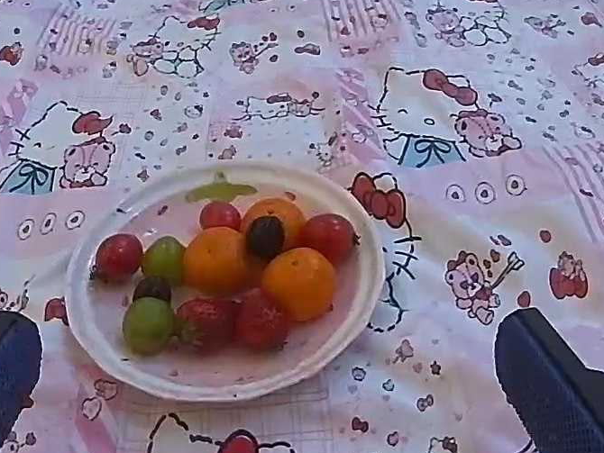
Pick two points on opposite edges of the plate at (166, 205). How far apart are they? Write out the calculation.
Physical span ≈ 19.7 cm
Edges: (66, 304), (384, 261)
Span in pixels = √((384 − 66)² + (304 − 261)²) = 321 px
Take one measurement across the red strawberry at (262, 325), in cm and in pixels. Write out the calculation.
Physical span ≈ 3.1 cm
Edges: (259, 349), (268, 295)
Span in pixels = √((268 − 259)² + (349 − 295)²) = 55 px
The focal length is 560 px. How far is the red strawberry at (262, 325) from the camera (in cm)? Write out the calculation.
Distance from the camera = focal length × physical span ÷ span in pixels = 560 × 3.1 ÷ 55 = 31.6 cm
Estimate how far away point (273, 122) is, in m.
0.47
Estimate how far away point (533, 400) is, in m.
0.09
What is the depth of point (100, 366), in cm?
27.8
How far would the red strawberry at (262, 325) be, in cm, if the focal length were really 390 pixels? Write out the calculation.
Distance from the camera = focal length × physical span ÷ span in pixels = 390 × 3.1 ÷ 55 = 22.0 cm
